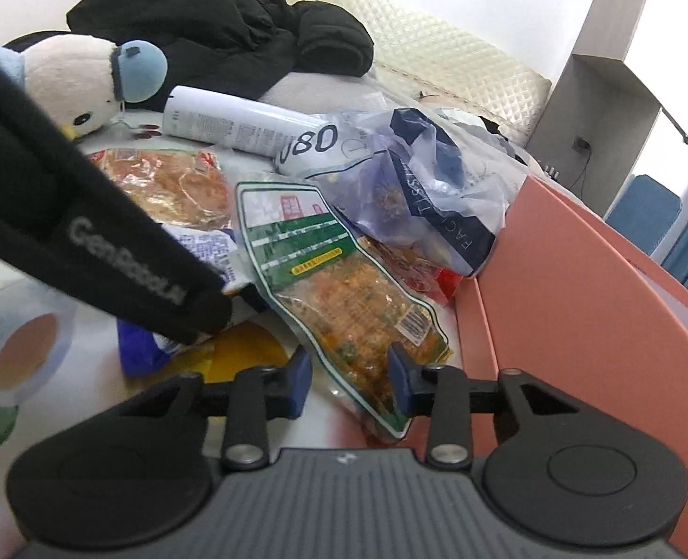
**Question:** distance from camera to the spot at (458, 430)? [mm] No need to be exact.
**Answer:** approximately 65 millimeters

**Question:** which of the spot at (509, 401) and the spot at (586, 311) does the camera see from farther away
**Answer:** the spot at (586, 311)

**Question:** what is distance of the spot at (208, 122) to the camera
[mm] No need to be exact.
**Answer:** approximately 325 millimeters

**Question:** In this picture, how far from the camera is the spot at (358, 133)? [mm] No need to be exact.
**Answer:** approximately 279 millimeters

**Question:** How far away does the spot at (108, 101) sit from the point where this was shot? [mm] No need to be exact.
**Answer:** approximately 240 millimeters

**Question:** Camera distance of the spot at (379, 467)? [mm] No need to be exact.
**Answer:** approximately 54 millimeters

